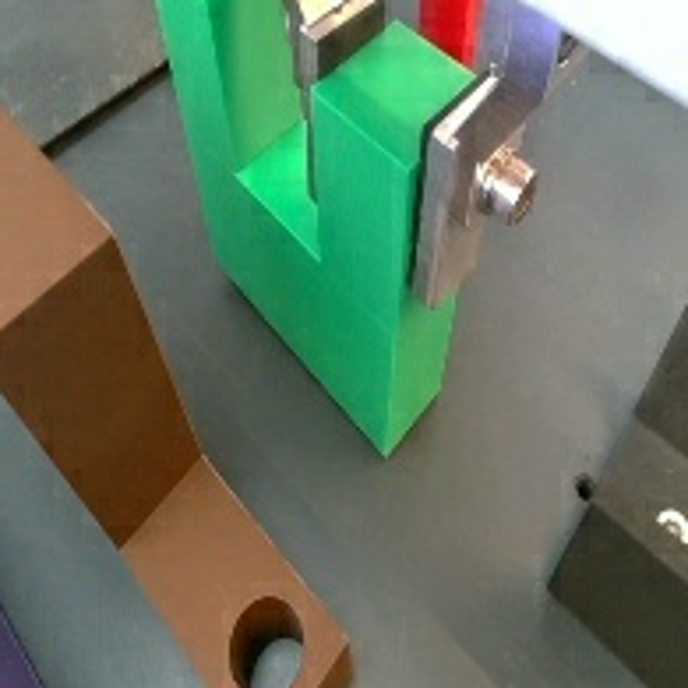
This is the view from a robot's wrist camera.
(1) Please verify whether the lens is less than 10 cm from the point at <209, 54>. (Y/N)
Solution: N
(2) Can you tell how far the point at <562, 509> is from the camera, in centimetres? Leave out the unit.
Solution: 18.4
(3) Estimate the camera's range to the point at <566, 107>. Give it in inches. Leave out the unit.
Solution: 11.2
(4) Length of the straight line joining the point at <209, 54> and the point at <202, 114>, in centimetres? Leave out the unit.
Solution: 2.5
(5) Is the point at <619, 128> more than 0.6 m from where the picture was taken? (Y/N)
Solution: N
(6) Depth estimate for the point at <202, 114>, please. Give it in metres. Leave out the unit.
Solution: 0.191
